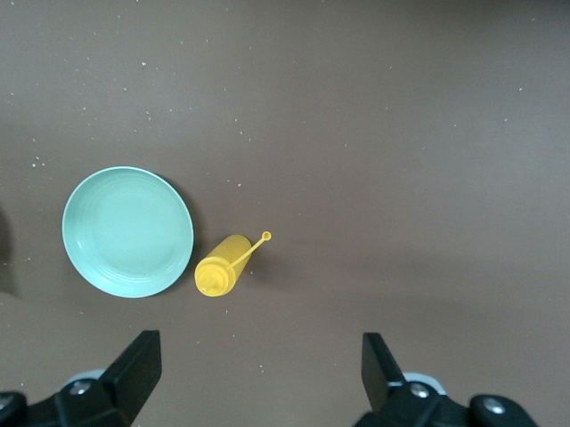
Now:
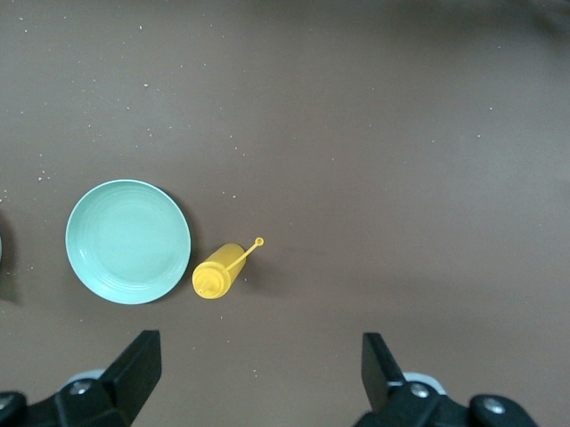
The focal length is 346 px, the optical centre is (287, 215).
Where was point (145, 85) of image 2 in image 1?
[143, 64]
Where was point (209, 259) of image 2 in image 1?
[213, 253]
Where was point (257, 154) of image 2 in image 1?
[264, 139]
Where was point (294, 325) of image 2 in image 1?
[302, 320]
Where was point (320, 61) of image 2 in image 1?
[333, 37]
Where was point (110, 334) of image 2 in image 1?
[112, 328]
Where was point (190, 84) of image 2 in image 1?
[191, 62]
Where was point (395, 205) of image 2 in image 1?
[412, 194]
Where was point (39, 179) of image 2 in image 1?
[33, 165]
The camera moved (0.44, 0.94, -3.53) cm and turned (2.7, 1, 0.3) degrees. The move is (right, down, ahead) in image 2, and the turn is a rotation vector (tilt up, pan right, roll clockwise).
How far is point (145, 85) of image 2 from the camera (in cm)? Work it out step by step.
Match in image 1: (143, 64)
Lens distortion: small
With the camera's turn undone = (143, 64) rotated by (-2.7, -1, -0.3) degrees = (138, 83)
Shift in x = 138 - 145 = -7 px, too small to triangulate
Depth ~ 54.0 cm
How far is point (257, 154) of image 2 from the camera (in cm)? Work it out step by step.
Match in image 1: (264, 139)
Lens distortion: small
With the camera's turn undone = (264, 139) rotated by (-2.7, -1, -0.3) degrees = (258, 156)
Shift in y = 156 - 154 = 2 px, too small to triangulate
Depth ~ 54.7 cm
